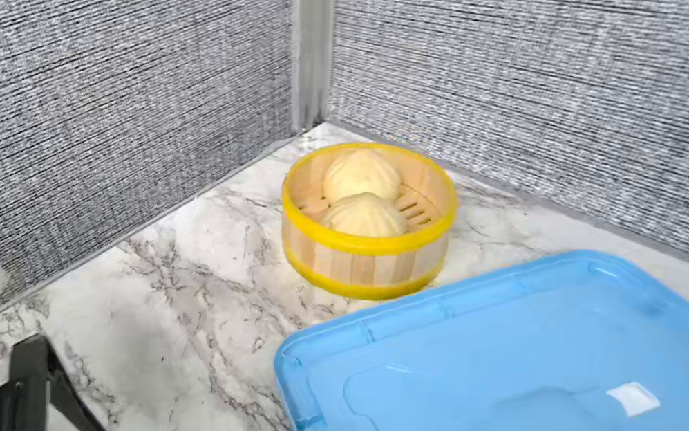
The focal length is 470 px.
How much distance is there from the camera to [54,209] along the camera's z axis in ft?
1.548

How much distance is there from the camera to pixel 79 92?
1.479 feet

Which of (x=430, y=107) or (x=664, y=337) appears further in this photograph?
(x=430, y=107)

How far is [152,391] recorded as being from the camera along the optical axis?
35.3 centimetres

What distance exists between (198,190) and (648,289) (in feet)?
1.634

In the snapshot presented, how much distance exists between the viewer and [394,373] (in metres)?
0.391

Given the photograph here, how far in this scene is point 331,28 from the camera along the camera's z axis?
69.9 cm

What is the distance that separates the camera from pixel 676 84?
20.89 inches

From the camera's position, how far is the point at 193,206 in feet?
1.785

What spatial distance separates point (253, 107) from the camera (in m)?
0.686

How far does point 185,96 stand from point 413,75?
0.989 ft

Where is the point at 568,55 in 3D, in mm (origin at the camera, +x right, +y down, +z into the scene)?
(214, -153, 566)

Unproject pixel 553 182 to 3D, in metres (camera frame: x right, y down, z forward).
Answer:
(0.222, -0.035, 0.623)

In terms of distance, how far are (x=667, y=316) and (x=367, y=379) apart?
24.9 cm

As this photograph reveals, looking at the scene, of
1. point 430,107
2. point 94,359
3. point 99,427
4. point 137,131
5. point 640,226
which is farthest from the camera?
point 430,107

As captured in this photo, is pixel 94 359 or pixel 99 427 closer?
pixel 99 427

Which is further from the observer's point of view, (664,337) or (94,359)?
(664,337)

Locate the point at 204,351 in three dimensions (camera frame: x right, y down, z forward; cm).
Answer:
(-12.2, 11.1, 38.9)

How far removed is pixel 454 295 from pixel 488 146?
253 mm

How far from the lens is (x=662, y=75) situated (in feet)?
1.748

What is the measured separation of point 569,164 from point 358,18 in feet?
1.005

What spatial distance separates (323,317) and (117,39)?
35.4 centimetres

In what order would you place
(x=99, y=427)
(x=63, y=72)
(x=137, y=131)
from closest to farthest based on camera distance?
(x=99, y=427) → (x=63, y=72) → (x=137, y=131)
